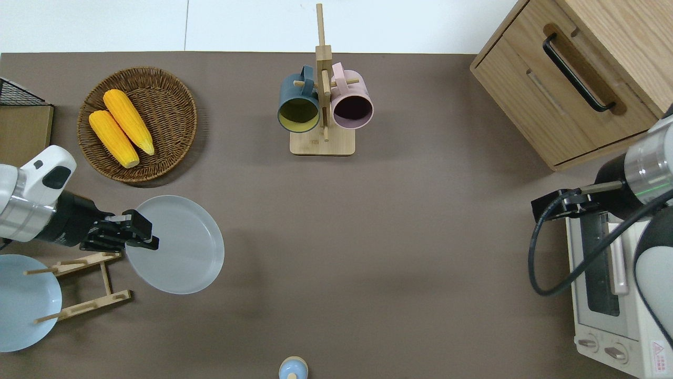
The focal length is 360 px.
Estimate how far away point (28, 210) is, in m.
0.450
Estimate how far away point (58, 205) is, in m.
0.492
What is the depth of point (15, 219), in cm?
44.3
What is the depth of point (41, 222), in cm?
46.4
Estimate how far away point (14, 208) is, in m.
0.439
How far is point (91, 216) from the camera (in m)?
0.517
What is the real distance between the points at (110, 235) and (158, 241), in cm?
8.6
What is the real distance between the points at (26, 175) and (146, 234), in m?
0.192
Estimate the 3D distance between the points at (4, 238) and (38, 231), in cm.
4.0
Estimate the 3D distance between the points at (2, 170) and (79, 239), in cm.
12.4
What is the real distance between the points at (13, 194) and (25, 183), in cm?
1.9
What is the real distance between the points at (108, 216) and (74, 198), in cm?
5.0
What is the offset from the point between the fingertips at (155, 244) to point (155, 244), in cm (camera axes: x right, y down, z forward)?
0.8, -0.2, -1.6
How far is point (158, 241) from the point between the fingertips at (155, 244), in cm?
1.9
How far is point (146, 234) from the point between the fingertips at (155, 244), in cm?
3.5
